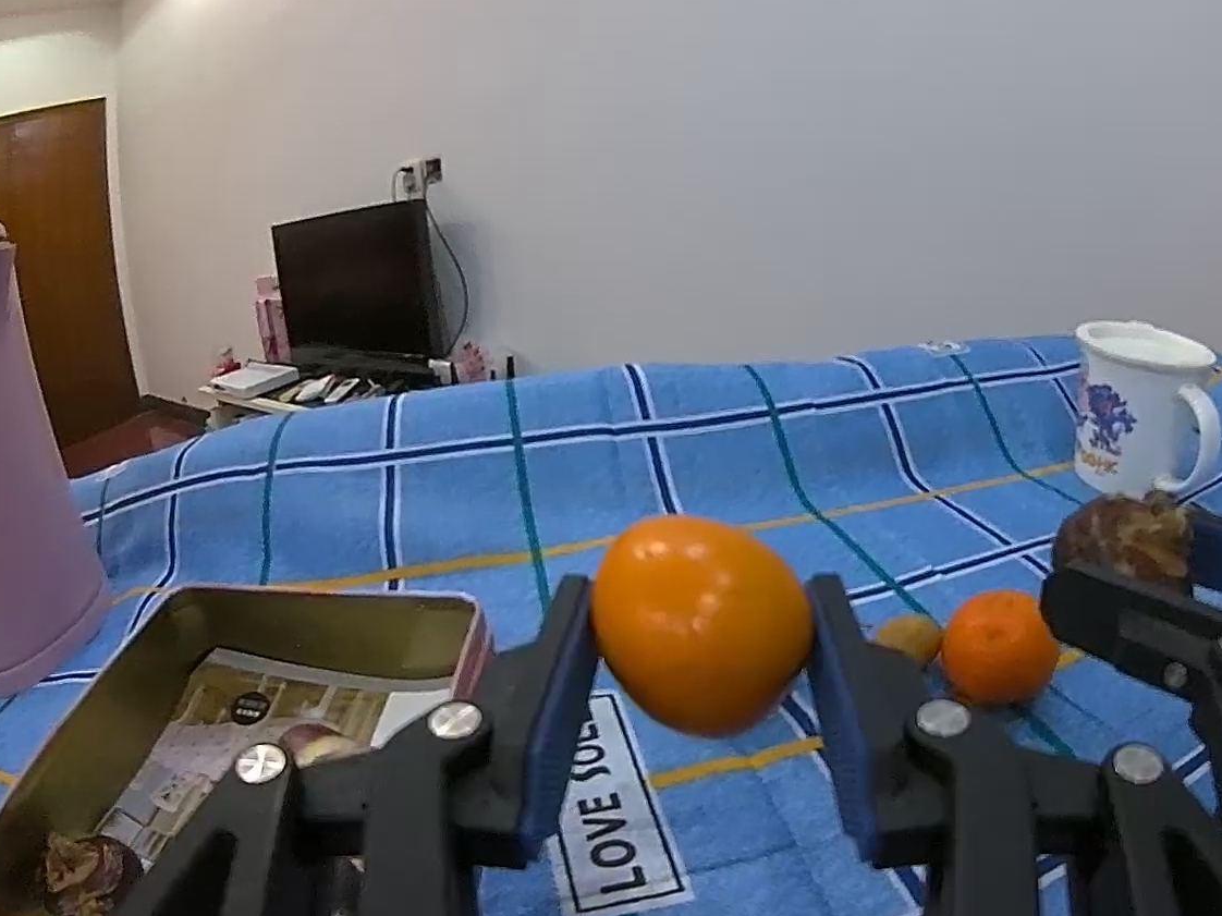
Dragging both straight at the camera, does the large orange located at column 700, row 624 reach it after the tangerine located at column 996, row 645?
no
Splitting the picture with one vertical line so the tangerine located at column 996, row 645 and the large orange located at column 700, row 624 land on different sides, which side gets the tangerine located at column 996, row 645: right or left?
right
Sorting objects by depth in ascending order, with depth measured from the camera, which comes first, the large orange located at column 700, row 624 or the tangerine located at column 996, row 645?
the large orange
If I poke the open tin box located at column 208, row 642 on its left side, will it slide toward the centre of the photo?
yes
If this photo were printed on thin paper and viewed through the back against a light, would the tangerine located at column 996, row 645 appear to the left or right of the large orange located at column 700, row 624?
left
